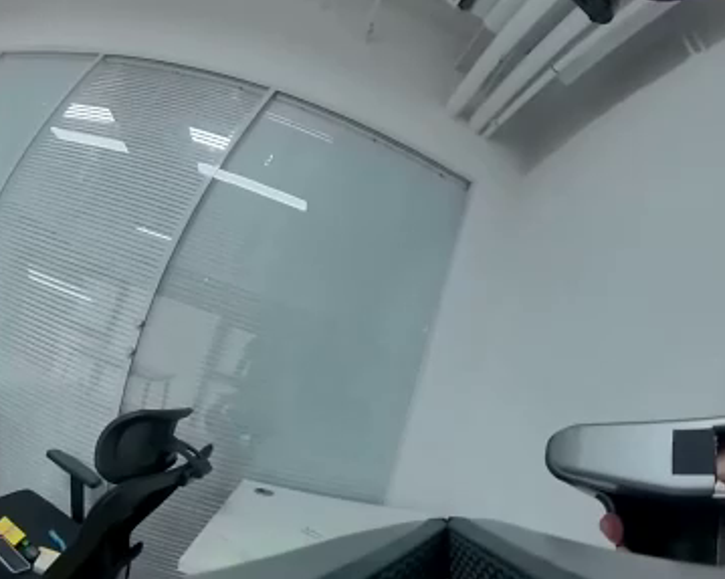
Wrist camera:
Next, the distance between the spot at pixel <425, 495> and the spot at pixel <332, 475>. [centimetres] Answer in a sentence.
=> They're about 39.9 cm apart.
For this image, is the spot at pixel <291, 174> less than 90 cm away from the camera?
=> no
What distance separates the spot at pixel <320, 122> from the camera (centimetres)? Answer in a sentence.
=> I'd estimate 144.6 cm.
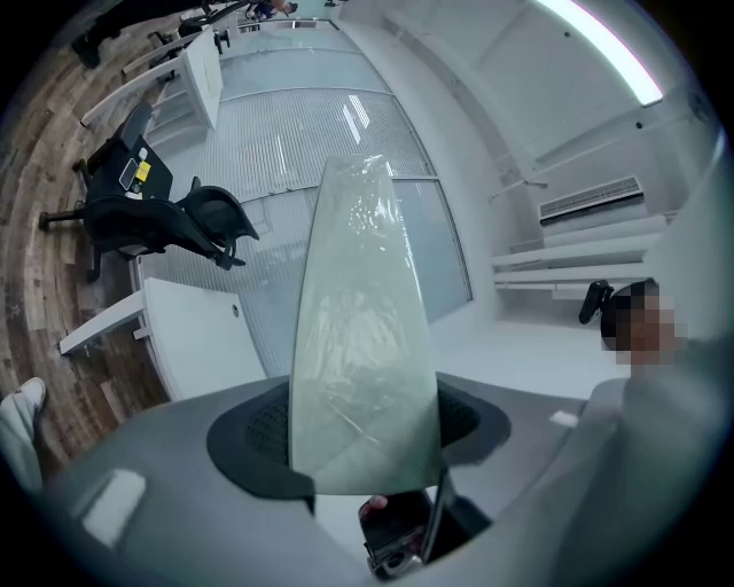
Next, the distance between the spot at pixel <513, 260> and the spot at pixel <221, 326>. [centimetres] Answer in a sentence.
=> They're about 194.5 cm apart.
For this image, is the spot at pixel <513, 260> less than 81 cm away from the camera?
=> no
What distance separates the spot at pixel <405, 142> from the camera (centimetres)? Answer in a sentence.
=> I'd estimate 115.8 cm.
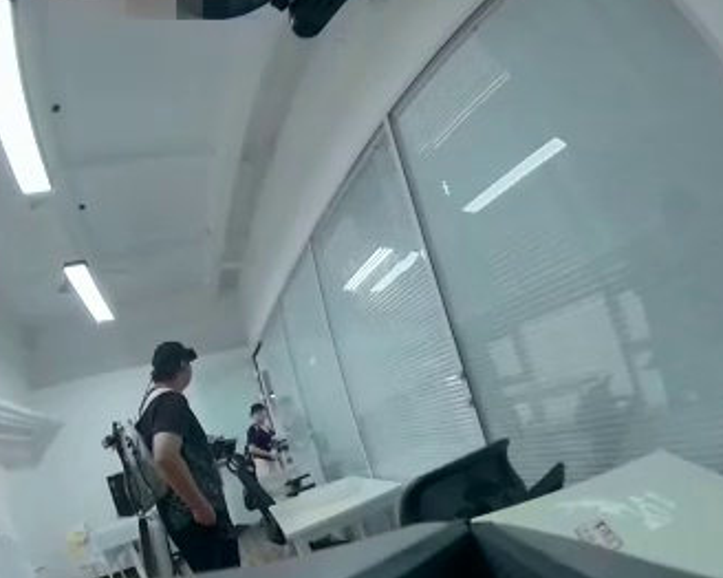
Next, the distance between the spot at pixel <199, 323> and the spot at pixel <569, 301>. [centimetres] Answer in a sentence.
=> They're about 459.6 cm apart.
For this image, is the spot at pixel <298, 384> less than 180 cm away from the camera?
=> no
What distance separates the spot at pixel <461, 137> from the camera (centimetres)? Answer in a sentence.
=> I'd estimate 109.0 cm.
